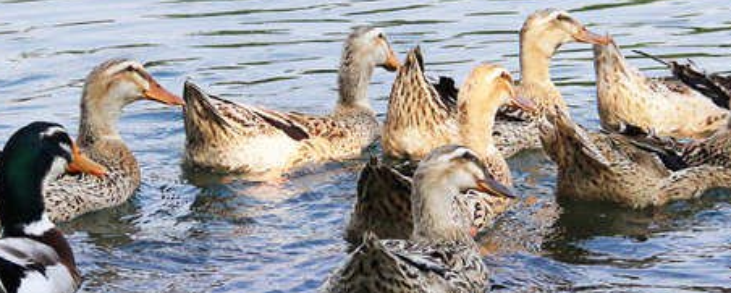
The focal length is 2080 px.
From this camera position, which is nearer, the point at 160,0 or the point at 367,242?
the point at 367,242

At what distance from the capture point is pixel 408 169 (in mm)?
12811

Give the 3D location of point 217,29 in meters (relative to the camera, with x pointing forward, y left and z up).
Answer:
(18.74, 1.33, 1.05)

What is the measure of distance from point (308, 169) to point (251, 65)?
9.16 feet

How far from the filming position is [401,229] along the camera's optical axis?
1245 centimetres

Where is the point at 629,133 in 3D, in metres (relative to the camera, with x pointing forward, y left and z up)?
(13.99, -1.79, 0.09)

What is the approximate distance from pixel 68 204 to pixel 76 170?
1.00 metres

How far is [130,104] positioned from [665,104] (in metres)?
4.08

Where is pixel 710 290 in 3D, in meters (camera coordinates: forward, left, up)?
(11.05, -1.84, -0.77)

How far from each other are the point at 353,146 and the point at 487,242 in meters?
2.95

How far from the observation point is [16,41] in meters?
18.5

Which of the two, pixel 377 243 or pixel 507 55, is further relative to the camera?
pixel 507 55

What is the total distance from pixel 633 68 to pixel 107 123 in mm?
3954

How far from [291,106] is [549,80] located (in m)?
2.11

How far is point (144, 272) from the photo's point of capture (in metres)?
12.0

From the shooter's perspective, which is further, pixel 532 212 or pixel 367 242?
pixel 532 212

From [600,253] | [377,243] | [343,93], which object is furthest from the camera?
[343,93]

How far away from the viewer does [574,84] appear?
17.3 metres

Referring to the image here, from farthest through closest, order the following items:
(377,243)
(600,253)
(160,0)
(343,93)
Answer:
(160,0) → (343,93) → (600,253) → (377,243)

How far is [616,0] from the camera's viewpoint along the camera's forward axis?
1903 cm

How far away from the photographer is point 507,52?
17.5 m

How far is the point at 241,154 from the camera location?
14668 mm

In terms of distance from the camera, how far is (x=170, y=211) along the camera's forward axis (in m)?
13.8
